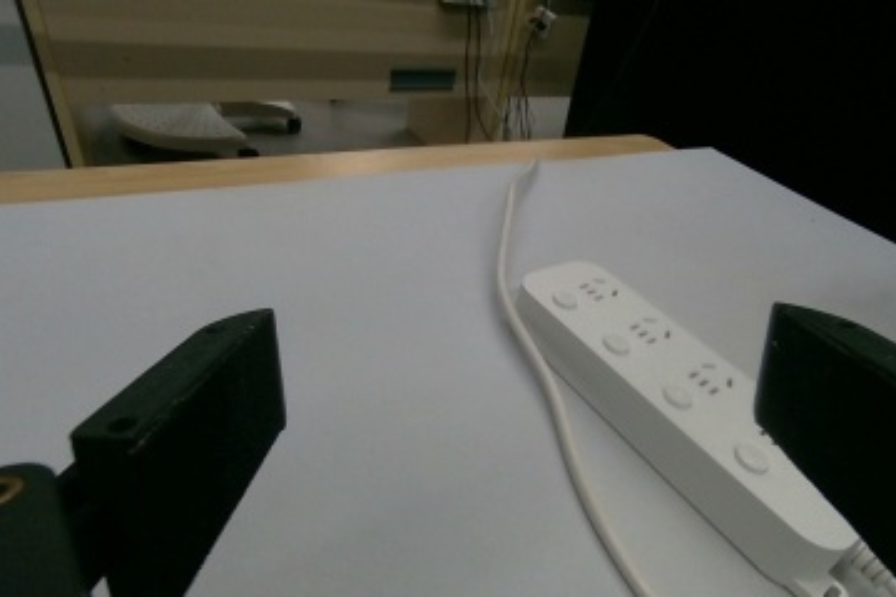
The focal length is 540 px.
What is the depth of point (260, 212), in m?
0.397
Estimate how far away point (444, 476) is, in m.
0.244
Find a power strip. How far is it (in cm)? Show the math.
Location: (665, 391)
Opposite edges: (544, 269), (839, 558)
Size in the image = √((839 - 544)² + (558 - 269)²) = 413 px
Actual size ≈ 19.8 cm
Distance from the camera = focal length · actual size / size in the image = 540 · 19.8 / 413 = 25.9 cm
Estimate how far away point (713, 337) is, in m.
0.362
